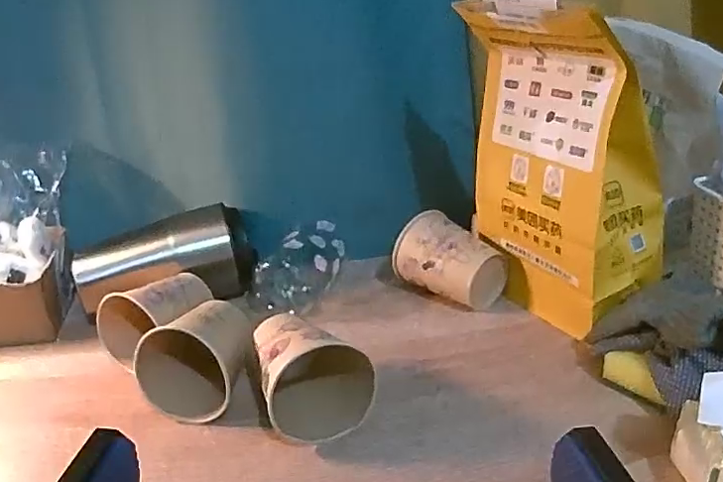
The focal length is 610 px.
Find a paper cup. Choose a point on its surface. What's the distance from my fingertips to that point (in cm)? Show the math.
Where the fingertips would meet: pixel (348, 435), depth ≈ 12.9 cm
Paper cup: pixel (438, 255), depth ≈ 51.8 cm
Forward = object depth − fingertip depth = 51.8 − 12.9 = 38.9 cm
Right of the fingertips ≈ 8.0 cm
Down from the fingertips ≈ -4.7 cm
Distance = √(forward² + right² + down²) = √(38.9² + 8.0² + (-4.7)²) = 40.0 cm
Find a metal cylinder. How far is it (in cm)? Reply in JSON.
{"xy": [201, 241], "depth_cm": 53.5}
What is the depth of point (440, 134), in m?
0.620
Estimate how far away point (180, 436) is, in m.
0.396
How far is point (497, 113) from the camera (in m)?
0.490
